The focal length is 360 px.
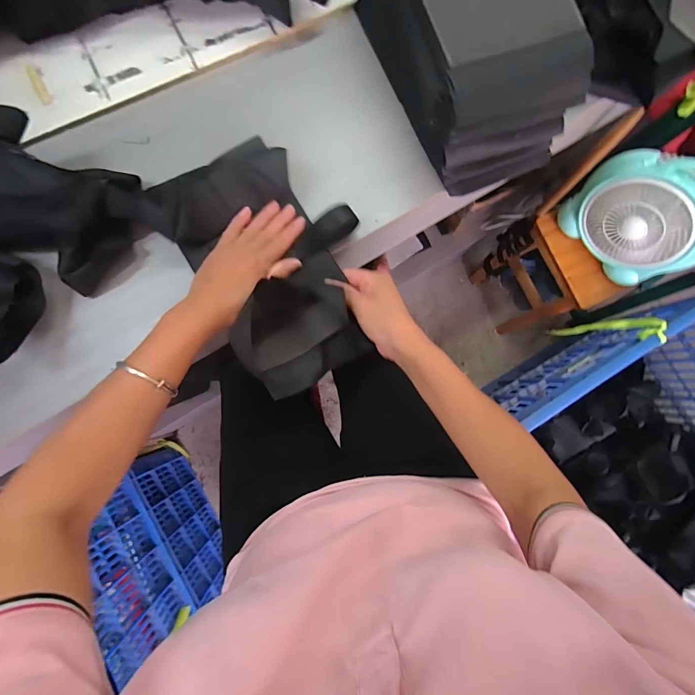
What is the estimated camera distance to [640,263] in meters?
0.718

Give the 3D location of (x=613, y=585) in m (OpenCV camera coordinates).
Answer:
(0.181, 0.161, 0.243)

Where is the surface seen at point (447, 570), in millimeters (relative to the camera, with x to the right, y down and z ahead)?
(75, 163, 269)

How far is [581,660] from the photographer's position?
19.0 centimetres

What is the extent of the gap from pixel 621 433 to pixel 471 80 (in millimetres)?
1005

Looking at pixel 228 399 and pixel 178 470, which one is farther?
pixel 178 470

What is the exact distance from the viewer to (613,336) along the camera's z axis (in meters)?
0.878

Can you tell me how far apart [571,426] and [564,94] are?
0.852 m

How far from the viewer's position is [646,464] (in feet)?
3.071

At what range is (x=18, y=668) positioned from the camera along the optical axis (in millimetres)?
206

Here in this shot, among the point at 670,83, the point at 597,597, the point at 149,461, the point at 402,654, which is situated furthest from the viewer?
the point at 149,461

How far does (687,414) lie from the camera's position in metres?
0.975

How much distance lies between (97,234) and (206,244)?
0.351 ft

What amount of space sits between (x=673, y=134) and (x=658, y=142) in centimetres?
4.1

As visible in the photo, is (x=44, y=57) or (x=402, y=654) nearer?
(x=402, y=654)

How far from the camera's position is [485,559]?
0.279m

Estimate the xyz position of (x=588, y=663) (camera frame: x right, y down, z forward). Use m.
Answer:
(0.125, 0.163, 0.188)

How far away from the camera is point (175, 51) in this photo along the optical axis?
0.463 meters

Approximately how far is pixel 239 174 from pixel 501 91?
0.292 metres

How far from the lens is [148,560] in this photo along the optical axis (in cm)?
78.5

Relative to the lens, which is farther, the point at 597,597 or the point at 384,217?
the point at 384,217

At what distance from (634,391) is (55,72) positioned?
1.401 m

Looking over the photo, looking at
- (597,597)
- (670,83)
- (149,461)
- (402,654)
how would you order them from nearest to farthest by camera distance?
(402,654) → (597,597) → (670,83) → (149,461)
